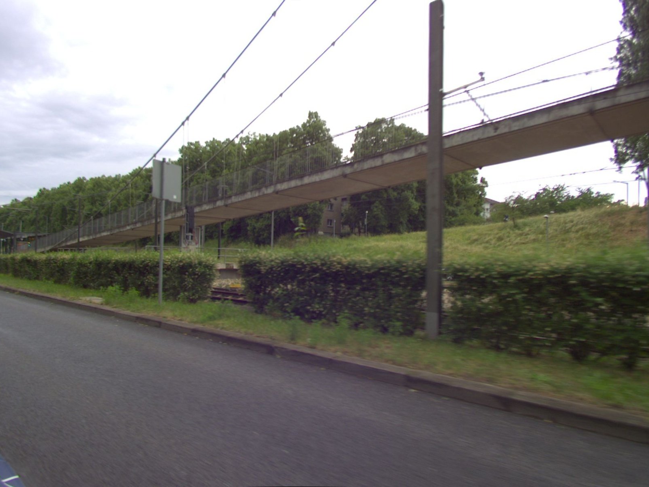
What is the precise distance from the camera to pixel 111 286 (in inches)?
449

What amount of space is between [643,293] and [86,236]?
37.3 meters

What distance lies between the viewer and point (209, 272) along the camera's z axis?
10560mm

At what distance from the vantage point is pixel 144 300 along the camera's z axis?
9714 mm

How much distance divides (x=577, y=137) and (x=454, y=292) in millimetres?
8736

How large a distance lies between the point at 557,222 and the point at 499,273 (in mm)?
41116

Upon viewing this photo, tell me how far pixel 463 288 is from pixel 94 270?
512 inches

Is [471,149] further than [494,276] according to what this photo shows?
Yes

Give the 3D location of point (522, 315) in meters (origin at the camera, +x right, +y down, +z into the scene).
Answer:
(2.78, 0.99, 5.93)

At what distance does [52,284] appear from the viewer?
47.2 feet

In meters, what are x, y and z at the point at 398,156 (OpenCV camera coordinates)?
(2.42, -2.81, 13.57)

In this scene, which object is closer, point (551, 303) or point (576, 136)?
point (551, 303)

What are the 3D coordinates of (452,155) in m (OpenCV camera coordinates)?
(4.10, -2.74, 13.30)

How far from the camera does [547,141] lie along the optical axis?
12.4 metres

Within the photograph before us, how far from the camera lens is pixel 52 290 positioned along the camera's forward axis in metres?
12.7

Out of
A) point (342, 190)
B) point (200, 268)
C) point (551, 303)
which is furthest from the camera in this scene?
point (342, 190)

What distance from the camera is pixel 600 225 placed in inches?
1444

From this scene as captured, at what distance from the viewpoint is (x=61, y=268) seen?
55.6 feet

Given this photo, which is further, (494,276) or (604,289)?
(494,276)

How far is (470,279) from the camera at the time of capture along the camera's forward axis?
608cm

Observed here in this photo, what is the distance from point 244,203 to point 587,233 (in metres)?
30.4

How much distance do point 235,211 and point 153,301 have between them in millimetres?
13255

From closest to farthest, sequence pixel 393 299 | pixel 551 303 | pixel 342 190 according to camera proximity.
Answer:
pixel 551 303 < pixel 393 299 < pixel 342 190
